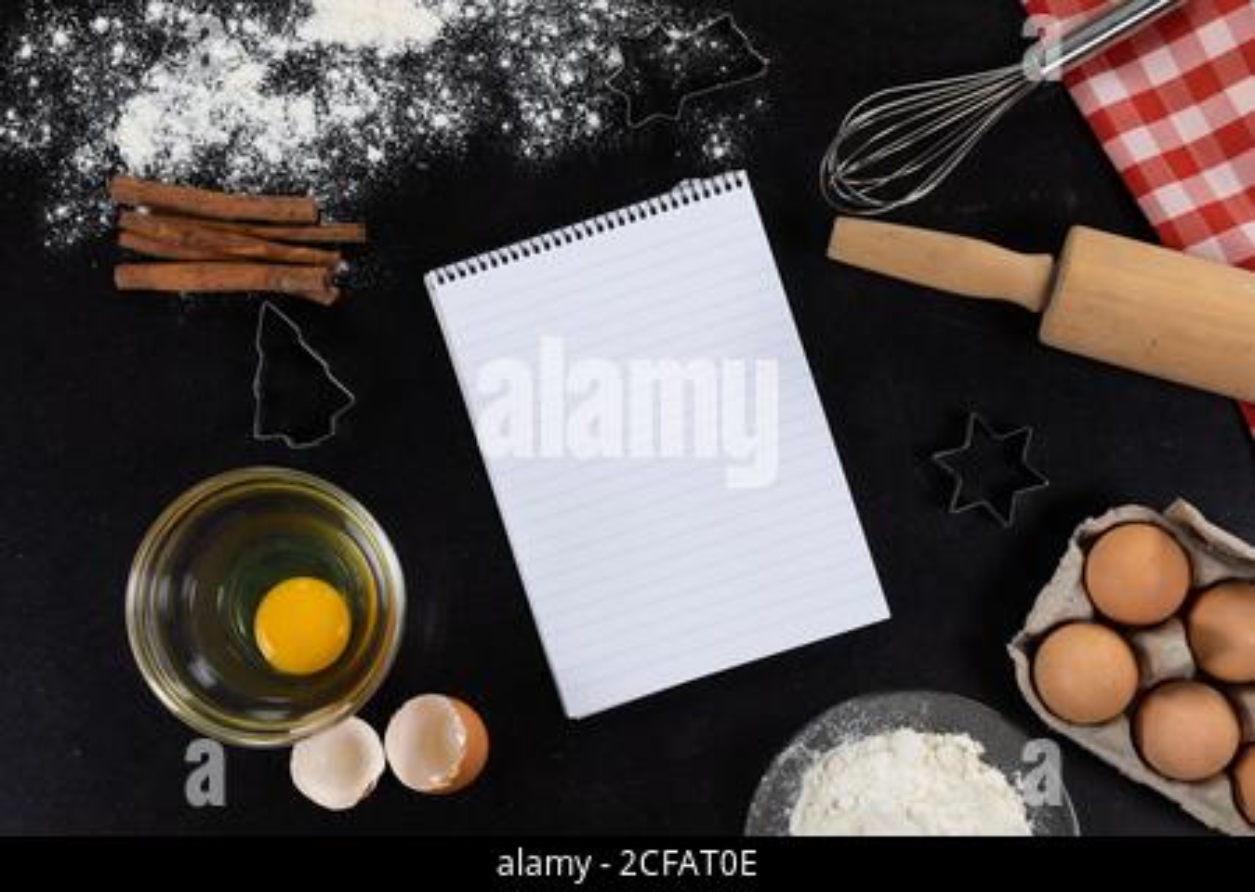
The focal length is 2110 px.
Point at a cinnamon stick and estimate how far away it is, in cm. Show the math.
Pixel: (230, 280)
Edge pixels: (115, 274), (338, 291)
Size in the image = √((338 − 115)² + (291 − 274)²) = 224 px
True size ≈ 10.1 cm
Distance from the camera = focal length × true size / size in the image = 2110 × 10.1 / 224 = 95.1 cm
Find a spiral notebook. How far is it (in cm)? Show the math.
Pixel: (656, 447)
Edge pixels: (584, 224), (729, 664)
Size in the image = √((729 − 584)² + (664 − 224)²) = 463 px
True size ≈ 21.1 cm
Distance from the camera = focal length × true size / size in the image = 2110 × 21.1 / 463 = 96.2 cm
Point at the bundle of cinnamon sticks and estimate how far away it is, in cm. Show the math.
Pixel: (227, 241)
Edge pixels: (118, 227), (361, 243)
Size in the image = √((361 − 118)² + (243 − 227)²) = 244 px
True size ≈ 11.0 cm
Distance from the camera = focal length × true size / size in the image = 2110 × 11.0 / 244 = 95.1 cm
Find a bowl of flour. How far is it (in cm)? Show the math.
Pixel: (913, 773)
Edge pixels: (762, 779), (1061, 773)
Size in the image = √((1061 − 762)² + (779 − 773)²) = 299 px
True size ≈ 12.9 cm
Distance from the camera = focal length × true size / size in the image = 2110 × 12.9 / 299 = 91.0 cm
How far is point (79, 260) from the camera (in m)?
0.974
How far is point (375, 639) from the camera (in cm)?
93.3
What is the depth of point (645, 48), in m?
0.972
